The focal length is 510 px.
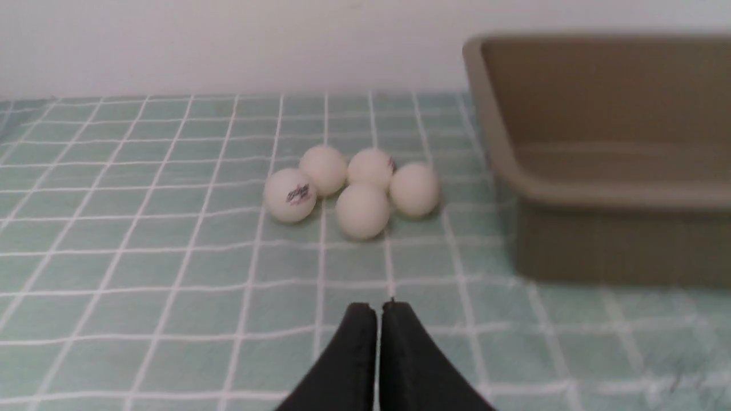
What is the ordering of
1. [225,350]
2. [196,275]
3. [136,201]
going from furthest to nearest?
[136,201] → [196,275] → [225,350]

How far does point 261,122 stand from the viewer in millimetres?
507

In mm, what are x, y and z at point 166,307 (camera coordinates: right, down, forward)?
(-124, 59, 318)

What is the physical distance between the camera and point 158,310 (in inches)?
12.39

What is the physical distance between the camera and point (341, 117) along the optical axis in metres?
0.520

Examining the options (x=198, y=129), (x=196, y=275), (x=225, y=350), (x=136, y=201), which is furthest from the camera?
(x=198, y=129)

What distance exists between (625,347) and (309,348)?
0.190 metres

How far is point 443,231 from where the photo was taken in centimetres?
38.7

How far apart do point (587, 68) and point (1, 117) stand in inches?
21.50

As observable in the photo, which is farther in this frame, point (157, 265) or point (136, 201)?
point (136, 201)

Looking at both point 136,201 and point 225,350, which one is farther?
point 136,201

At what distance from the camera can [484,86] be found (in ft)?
1.190

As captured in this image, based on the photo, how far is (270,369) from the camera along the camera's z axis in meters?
0.287

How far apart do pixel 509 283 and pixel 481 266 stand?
2.2 centimetres

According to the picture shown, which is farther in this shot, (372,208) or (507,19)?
(507,19)

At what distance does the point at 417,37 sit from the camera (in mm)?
540

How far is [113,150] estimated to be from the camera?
1.504ft

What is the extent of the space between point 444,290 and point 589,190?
0.112 meters

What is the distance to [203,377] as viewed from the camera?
0.920 ft

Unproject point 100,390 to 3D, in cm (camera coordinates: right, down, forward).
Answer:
(-13.9, 9.3, 27.0)

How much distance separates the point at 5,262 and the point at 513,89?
1.339 ft

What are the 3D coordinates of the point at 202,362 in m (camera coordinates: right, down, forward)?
(-0.092, 0.084, 0.288)

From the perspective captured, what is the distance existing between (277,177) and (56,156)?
21.8 centimetres
